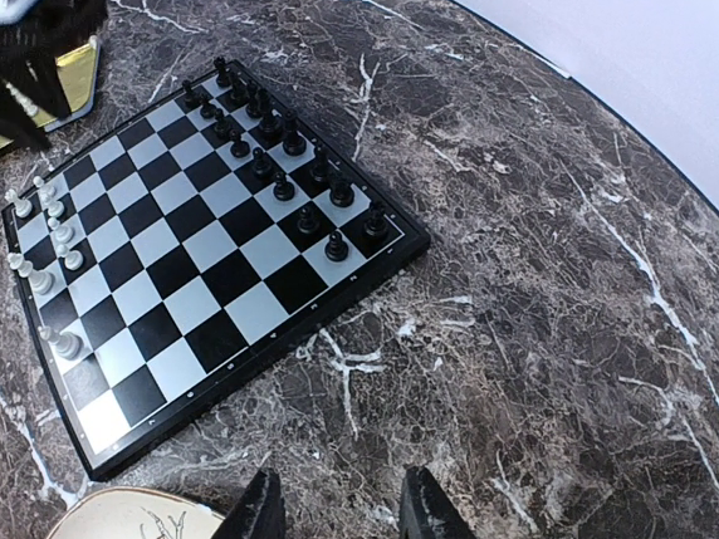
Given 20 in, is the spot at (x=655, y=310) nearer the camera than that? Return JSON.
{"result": true}
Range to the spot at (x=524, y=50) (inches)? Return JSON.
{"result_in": 16.7}
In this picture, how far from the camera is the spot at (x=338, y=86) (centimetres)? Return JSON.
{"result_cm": 39.1}
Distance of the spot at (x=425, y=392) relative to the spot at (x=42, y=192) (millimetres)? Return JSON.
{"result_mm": 359}
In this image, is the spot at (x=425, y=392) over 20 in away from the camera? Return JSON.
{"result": false}
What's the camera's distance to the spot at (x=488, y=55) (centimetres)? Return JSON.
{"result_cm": 41.7}
